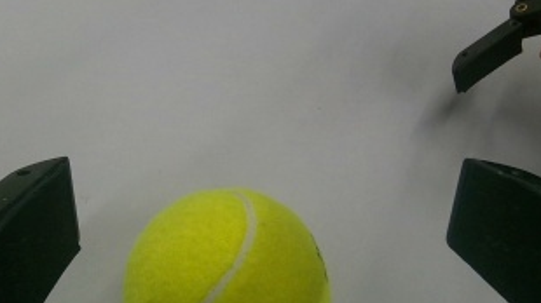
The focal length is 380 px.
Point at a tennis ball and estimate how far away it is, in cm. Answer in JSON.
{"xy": [227, 286], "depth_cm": 9.6}
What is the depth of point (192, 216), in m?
0.109
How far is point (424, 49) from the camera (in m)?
0.274
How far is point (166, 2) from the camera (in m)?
0.232
